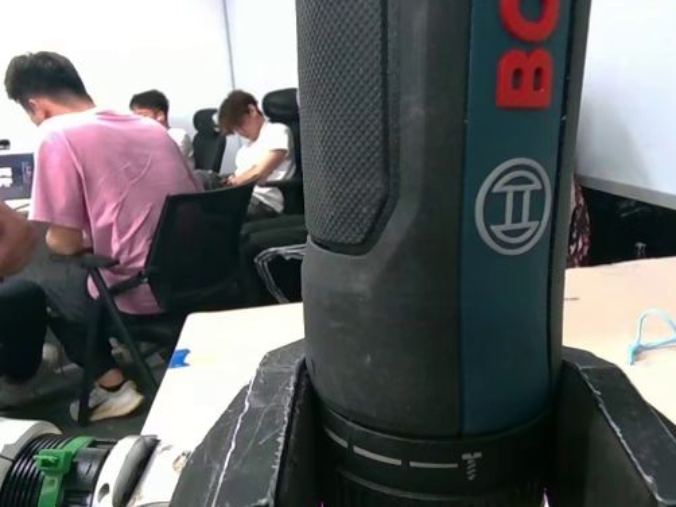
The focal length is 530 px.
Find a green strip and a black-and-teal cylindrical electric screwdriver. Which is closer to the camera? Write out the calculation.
Green strip: at (54, 463), depth: about 23.4 cm
Black-and-teal cylindrical electric screwdriver: at (439, 82), depth: about 5.7 cm
Compare the depths: 5.7 < 23.4
Closer: black-and-teal cylindrical electric screwdriver
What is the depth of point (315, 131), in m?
0.07
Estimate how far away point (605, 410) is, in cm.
6.6
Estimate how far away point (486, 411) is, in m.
0.07
